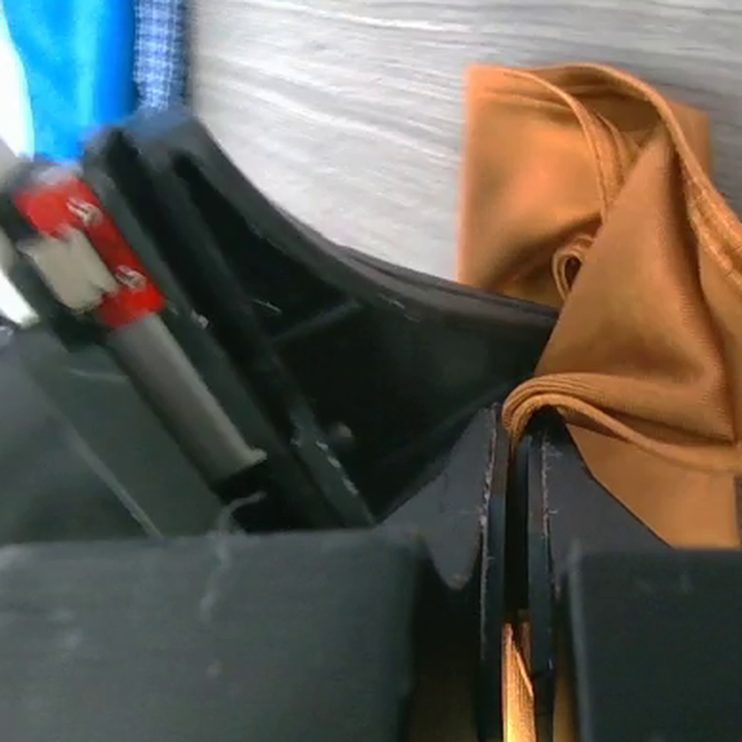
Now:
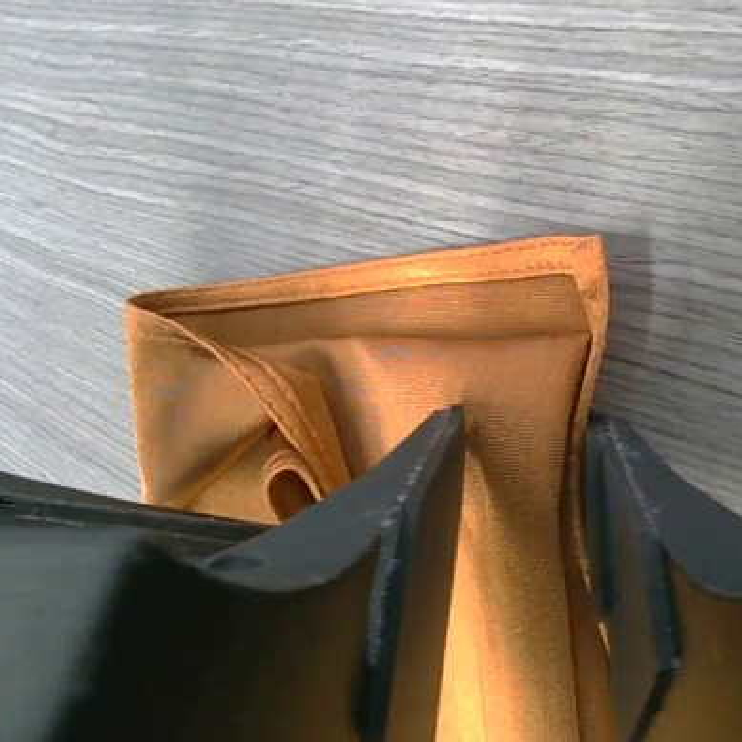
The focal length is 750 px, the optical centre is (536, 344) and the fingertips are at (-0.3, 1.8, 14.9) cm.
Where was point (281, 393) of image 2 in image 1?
[619, 183]
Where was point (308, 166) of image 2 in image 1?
out of view
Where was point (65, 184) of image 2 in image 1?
[347, 23]
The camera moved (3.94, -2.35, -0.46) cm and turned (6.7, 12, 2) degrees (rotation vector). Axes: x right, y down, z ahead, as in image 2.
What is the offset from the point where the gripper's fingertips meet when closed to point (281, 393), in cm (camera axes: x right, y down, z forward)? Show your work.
Same point in image 1: (619, 183)
Lens distortion: small
Without the rotation = (619, 183) rotated by (-6.7, -12, -2) degrees = (457, 273)
Disparity in x = 457 − 281 = 176 px
Pixels from centre = 457 − 536 = -79 px
Depth = (focal length × move right − pixels from centre × move ahead) / disparity = (750 × 3.94 − (-79) × (-0.46)) / 176 = (2955 − 36.34) / 176 = 2918.66 / 176 = 16.6 cm
Right of the camera = (x − centre x) × depth / focal length = (281 − 536) × 16.6 / 750 = -5.6 cm
Down from the camera = (y − centre y) × depth / focal length = (393 − 344) × 16.6 / 750 = 1.1 cm
From the fingertips = (right, down, depth) − fingertips = (-5.6, 1.1, 16.6) − (-0.3, 1.8, 14.9) = (-5.3, -0.7, 1.7) cm
Between the fingers? no
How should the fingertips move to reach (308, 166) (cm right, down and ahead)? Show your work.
Same point in image 1: out of view, so can't triangulate
Depth by eye ≈ 19.4 cm
Right of the camera = (x − centre x) × depth / focal length = (308 − 536) × 19.4 / 750 = -5.9 cm
Down from the camera = (y − centre y) × depth / focal length = (166 − 344) × 19.4 / 750 = -4.6 cm
From the fingertips = (right, down, depth) − fingertips = (-5.9, -4.6, 19.4) − (-0.3, 1.8, 14.9) = (-5.6, -6.4, 4.5) cm
Between the fingers? no
